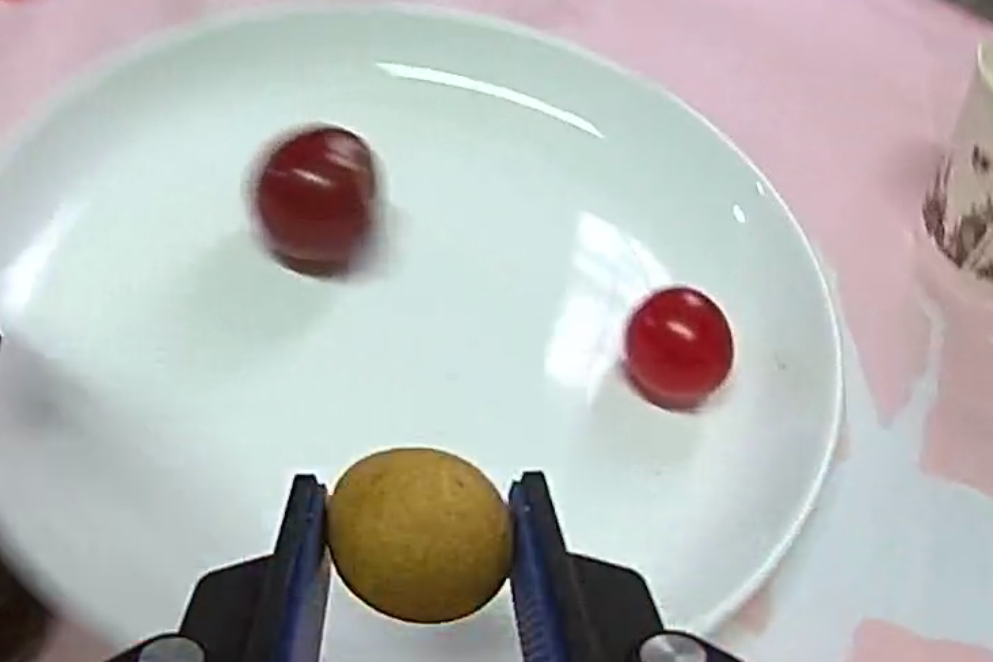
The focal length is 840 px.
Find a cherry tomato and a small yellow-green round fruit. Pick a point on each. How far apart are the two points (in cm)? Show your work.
Cherry tomato: pixel (680, 349), depth: about 21.8 cm
Small yellow-green round fruit: pixel (417, 520), depth: about 10.2 cm
Gap across the image: about 7.1 cm
Depth gap = 21.8 - 10.2 = 11.6 cm
Total distance = sqrt(gap across the image^2 + depth gap^2) = sqrt(7.1^2 + 11.6^2) = 13.6 cm
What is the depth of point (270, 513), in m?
0.199
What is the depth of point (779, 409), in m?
0.213
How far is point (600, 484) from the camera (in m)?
0.212
